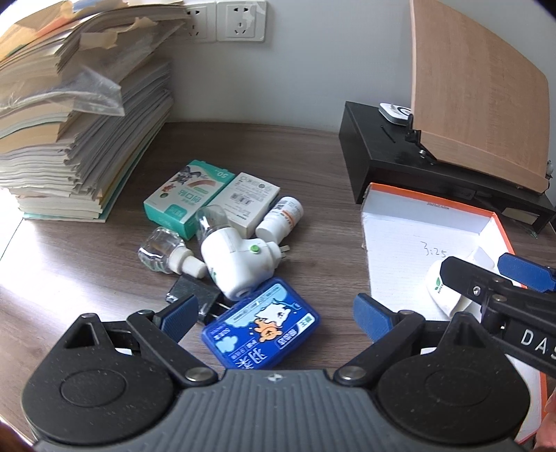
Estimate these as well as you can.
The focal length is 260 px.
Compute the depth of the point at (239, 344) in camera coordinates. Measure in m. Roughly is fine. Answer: 0.19 metres.
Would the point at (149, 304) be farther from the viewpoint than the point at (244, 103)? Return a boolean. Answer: False
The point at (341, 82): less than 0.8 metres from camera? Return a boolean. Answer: True
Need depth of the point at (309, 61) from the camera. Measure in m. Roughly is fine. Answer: 0.38 metres.
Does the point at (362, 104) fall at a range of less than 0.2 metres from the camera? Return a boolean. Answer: False
